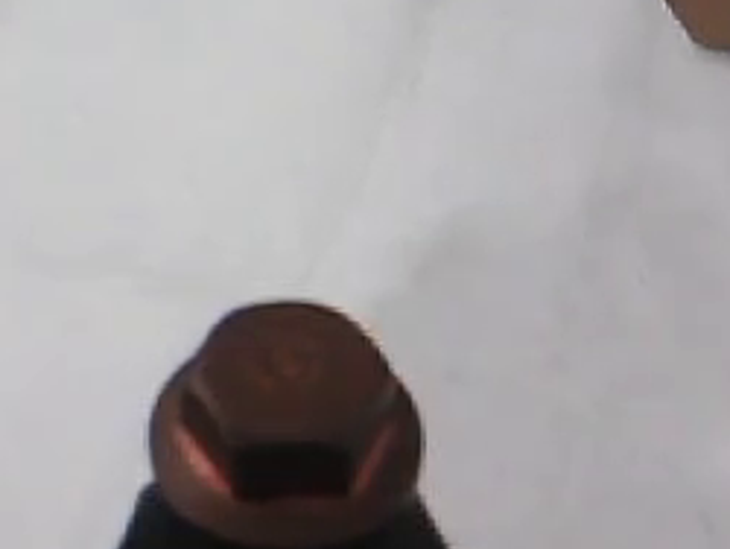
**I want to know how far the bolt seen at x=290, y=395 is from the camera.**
3.7in

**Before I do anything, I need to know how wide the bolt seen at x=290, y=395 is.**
0.6in

